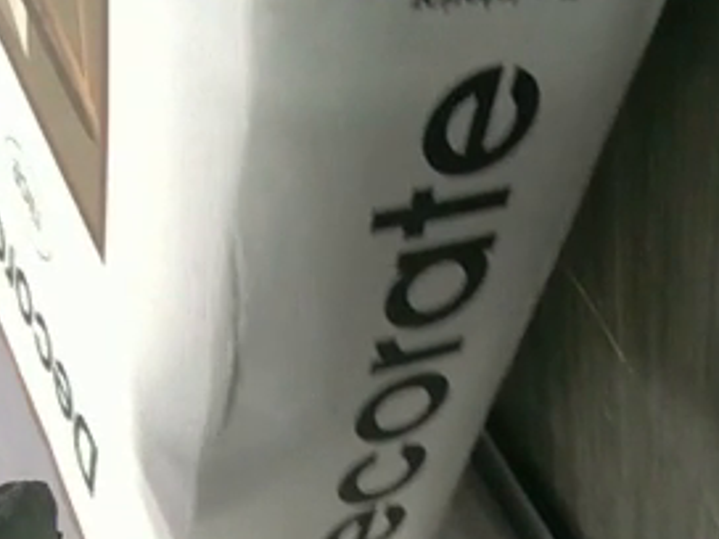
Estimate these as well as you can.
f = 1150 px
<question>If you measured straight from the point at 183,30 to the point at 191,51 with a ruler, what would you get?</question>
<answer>It comes to 0.2 cm.</answer>
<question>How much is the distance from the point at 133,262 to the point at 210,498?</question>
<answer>Estimated: 2.9 cm.</answer>
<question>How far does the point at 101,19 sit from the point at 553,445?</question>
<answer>10.8 cm</answer>
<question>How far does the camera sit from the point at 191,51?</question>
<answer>10.1 cm, roughly.</answer>
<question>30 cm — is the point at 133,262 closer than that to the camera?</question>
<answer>yes</answer>
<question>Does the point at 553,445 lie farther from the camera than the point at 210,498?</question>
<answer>yes</answer>
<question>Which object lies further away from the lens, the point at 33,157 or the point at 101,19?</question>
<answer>My answer is the point at 33,157.</answer>
